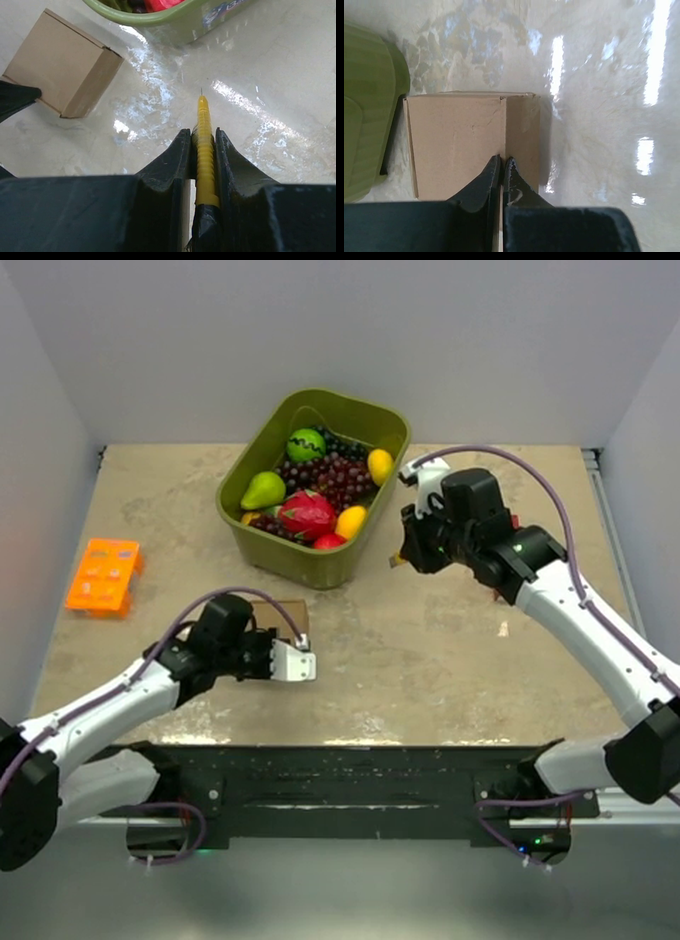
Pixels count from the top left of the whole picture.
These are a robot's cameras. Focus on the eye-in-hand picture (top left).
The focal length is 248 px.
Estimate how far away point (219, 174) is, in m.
0.091
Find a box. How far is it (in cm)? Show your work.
Location: (59, 64)
Opposite edges: (41, 100), (85, 33)
Span in the image = √((85 − 41)² + (100 − 33)²) = 80 px
Physical span ≈ 10.7 cm
Distance from the camera = focal length × physical span / span in the image = 248 × 10.7 / 80 = 33.2 cm
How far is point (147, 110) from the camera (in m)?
0.378
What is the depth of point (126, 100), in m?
0.381
